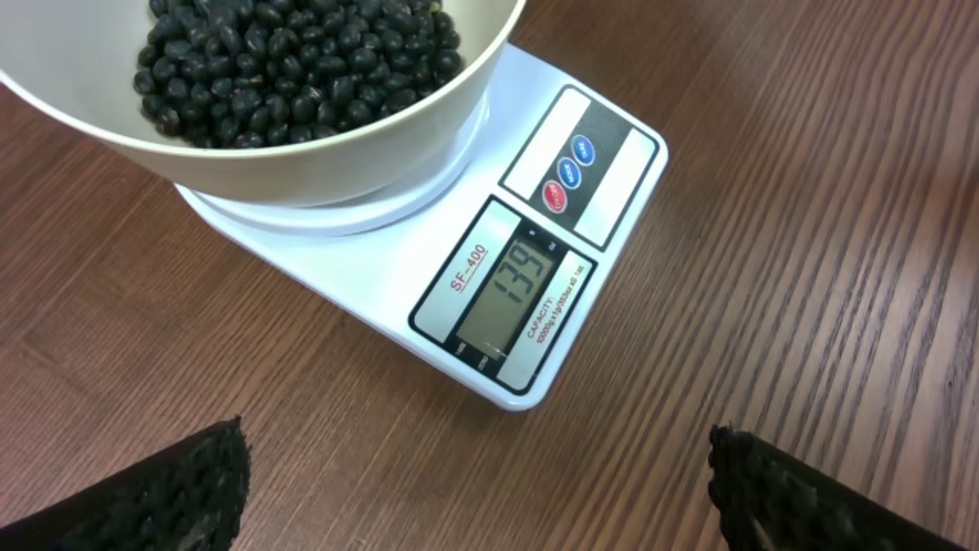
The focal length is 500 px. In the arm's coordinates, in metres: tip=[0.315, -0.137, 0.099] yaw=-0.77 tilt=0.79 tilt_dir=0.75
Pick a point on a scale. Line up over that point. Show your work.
Scale: at (467, 257)
Going straight down, the gripper lands at: (473, 451)
Offset right in the image ~ -0.004 m
Offset up in the image ~ 0.076 m
Image right, in the arm's axes = (cos(yaw), sin(yaw)) = (cos(-0.77), sin(-0.77)) = (0.718, -0.696)
Image up, in the arm's axes = (-sin(yaw), cos(yaw)) = (0.696, 0.718)
Move = offset right * image right + offset up * image up = -0.004 * (0.718, -0.696) + 0.076 * (0.696, 0.718) = (0.050, 0.057) m
Target = tip + move = (0.315, -0.137) + (0.050, 0.057) = (0.365, -0.080) m
Length of the move = sqrt(0.050**2 + 0.057**2) = 0.076 m
Lined up before moving (within 0.02 m)? 0.076 >= 0.02, so no
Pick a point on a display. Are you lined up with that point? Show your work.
Display: at (491, 322)
Going straight down, the gripper lands at: (473, 451)
Offset right in the image ~ 0.006 m
Offset up in the image ~ 0.050 m
Image right, in the arm's axes = (cos(yaw), sin(yaw)) = (cos(-0.77), sin(-0.77)) = (0.718, -0.696)
Image up, in the arm's axes = (-sin(yaw), cos(yaw)) = (0.696, 0.718)
Move = offset right * image right + offset up * image up = 0.006 * (0.718, -0.696) + 0.050 * (0.696, 0.718) = (0.039, 0.032) m
Target = tip + move = (0.315, -0.137) + (0.039, 0.032) = (0.354, -0.105) m
Length of the move = sqrt(0.039**2 + 0.032**2) = 0.050 m
Lined up (within 0.02 m)? 0.050 >= 0.02, so no
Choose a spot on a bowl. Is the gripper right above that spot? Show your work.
Bowl: at (72, 40)
Going straight down, the gripper lands at: (473, 451)
Offset right in the image ~ -0.142 m
Offset up in the image ~ 0.130 m
Image right, in the arm's axes = (cos(yaw), sin(yaw)) = (cos(-0.77), sin(-0.77)) = (0.718, -0.696)
Image up, in the arm's axes = (-sin(yaw), cos(yaw)) = (0.696, 0.718)
Move = offset right * image right + offset up * image up = -0.142 * (0.718, -0.696) + 0.130 * (0.696, 0.718) = (-0.011, 0.192) m
Target = tip + move = (0.315, -0.137) + (-0.011, 0.192) = (0.304, 0.055) m
Length of the move = sqrt((-0.011)**2 + 0.192**2) = 0.192 m
Lined up (within 0.02 m)? 0.192 >= 0.02, so no
